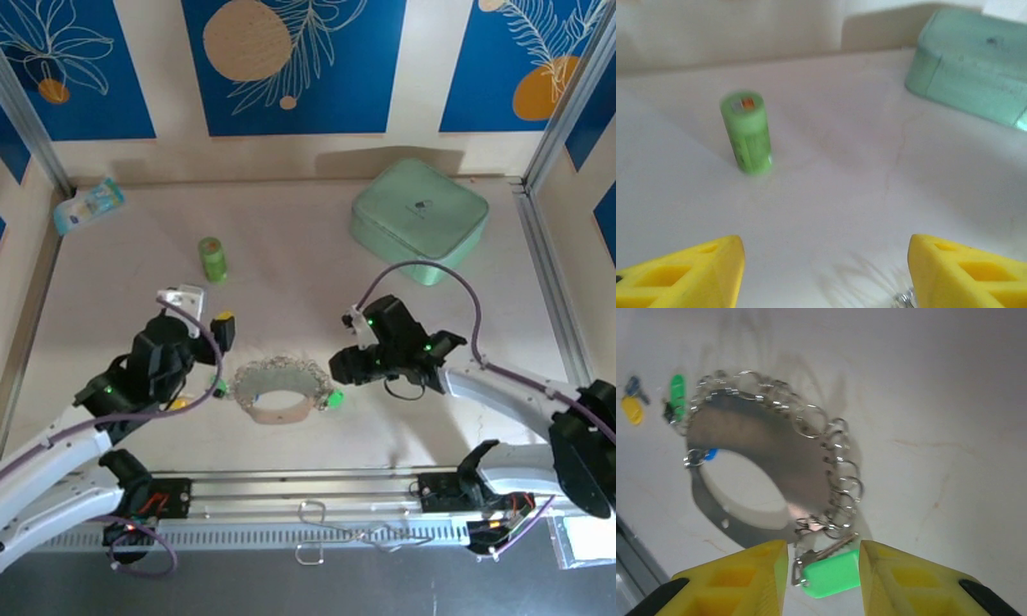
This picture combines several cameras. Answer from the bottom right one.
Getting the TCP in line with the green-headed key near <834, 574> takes 0.01 meters to the right and 0.06 meters down.
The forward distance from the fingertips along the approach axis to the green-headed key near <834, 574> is 0.04 meters.
